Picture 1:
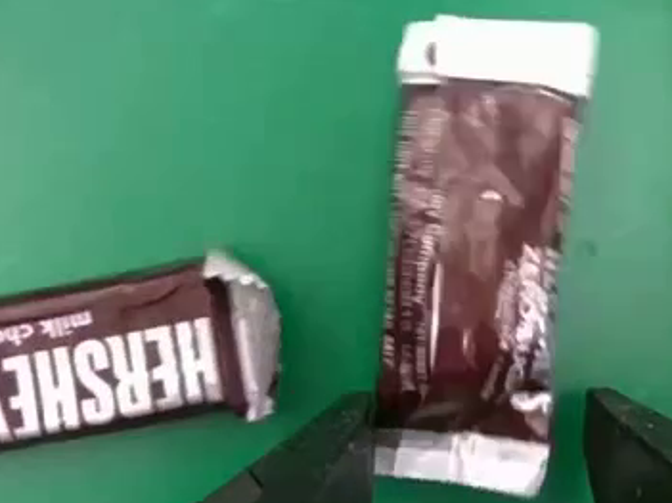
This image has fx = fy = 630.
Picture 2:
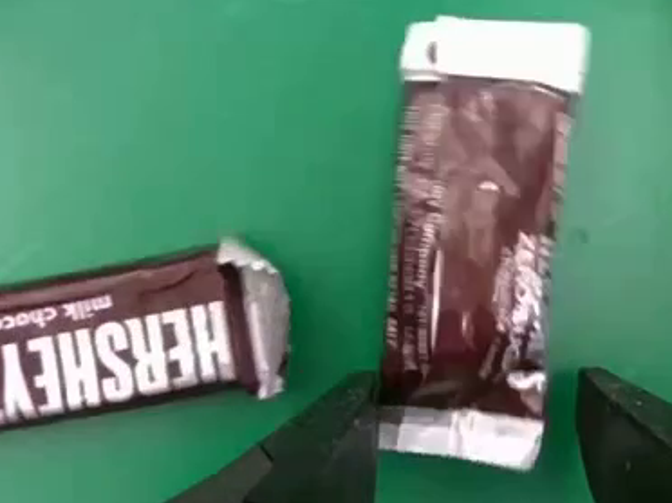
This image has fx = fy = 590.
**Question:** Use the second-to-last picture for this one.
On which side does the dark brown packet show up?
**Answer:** Right

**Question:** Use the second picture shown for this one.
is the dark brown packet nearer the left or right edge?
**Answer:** Right

